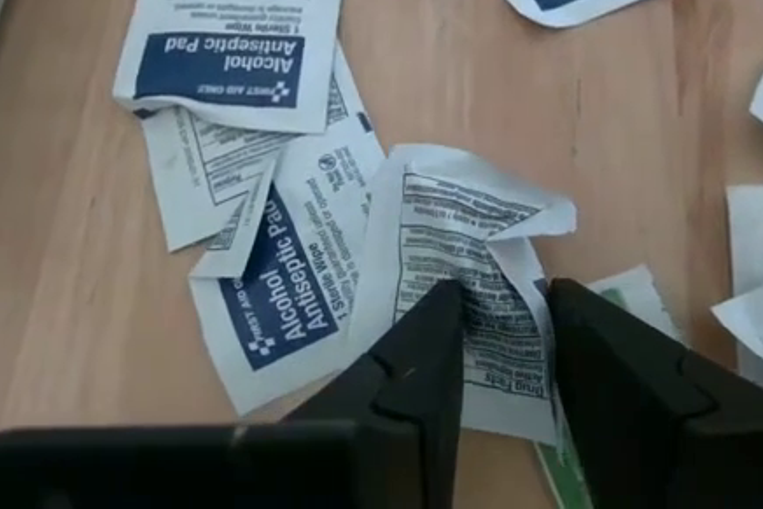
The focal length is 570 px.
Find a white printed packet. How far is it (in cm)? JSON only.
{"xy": [228, 51], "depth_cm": 13.4}
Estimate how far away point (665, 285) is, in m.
0.12
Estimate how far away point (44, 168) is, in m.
0.13
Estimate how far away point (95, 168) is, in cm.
12.9
